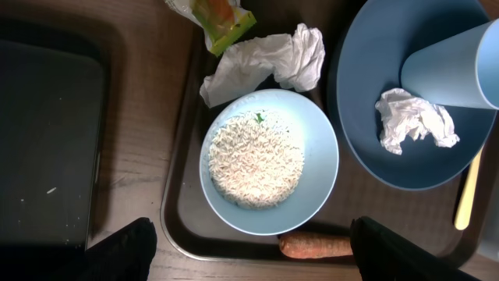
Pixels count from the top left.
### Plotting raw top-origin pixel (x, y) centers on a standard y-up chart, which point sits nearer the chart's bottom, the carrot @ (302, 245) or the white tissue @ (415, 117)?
the white tissue

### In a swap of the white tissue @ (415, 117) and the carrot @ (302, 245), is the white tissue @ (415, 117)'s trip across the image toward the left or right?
left

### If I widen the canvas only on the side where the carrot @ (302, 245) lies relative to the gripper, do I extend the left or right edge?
right

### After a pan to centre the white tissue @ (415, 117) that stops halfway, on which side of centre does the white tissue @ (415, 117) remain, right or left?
right

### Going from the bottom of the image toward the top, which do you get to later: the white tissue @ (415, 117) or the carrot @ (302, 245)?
the white tissue

